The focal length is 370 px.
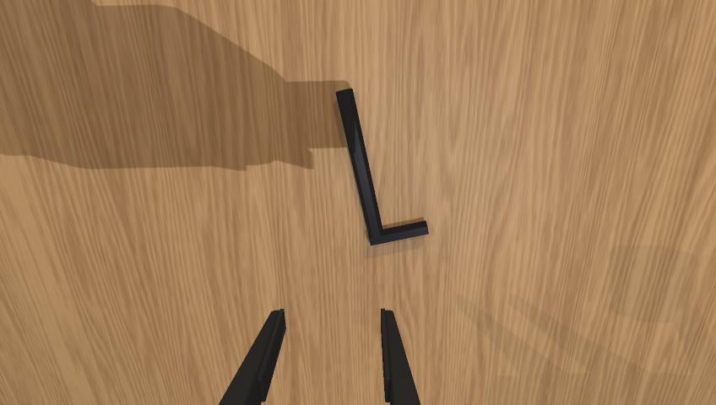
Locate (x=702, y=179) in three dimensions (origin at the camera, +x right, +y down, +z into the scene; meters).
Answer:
(0.196, -0.013, 0.209)

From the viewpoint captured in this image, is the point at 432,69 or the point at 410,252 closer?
the point at 432,69

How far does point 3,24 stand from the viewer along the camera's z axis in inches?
7.01

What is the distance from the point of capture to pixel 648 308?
238 millimetres

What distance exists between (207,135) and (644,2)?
0.229 m

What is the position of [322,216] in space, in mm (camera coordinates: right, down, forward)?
(-20, 8, 214)

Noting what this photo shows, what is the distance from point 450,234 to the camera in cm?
21.9

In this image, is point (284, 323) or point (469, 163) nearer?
point (284, 323)

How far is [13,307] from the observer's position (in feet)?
0.762

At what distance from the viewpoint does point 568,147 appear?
0.202m

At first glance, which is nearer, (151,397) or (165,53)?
(165,53)

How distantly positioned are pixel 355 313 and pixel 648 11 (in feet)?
0.740

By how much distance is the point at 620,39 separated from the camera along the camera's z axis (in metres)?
0.184

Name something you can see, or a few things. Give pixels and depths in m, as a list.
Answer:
- hex key (366, 179): 0.198 m

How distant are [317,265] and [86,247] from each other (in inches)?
5.40

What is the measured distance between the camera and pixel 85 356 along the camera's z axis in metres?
0.246

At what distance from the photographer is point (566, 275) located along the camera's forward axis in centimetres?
22.9

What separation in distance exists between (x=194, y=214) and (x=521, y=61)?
0.196 meters
